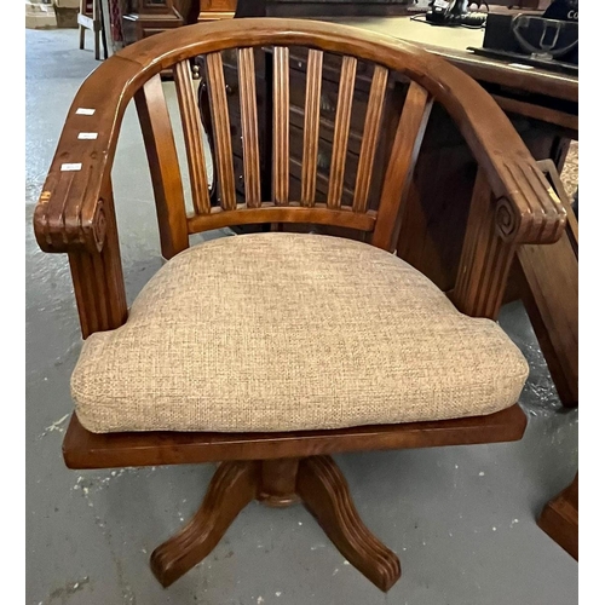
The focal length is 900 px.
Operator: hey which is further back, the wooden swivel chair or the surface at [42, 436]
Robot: The surface at [42, 436].
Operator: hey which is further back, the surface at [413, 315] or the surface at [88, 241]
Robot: The surface at [413, 315].
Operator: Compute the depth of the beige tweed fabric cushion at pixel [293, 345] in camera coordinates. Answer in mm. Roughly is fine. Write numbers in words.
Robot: One thousand eighty-eight millimetres.
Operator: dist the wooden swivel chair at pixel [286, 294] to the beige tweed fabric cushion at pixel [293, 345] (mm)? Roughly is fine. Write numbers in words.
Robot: One hundred nine millimetres.
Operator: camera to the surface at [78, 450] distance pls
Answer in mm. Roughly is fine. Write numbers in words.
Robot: One thousand forty-one millimetres.
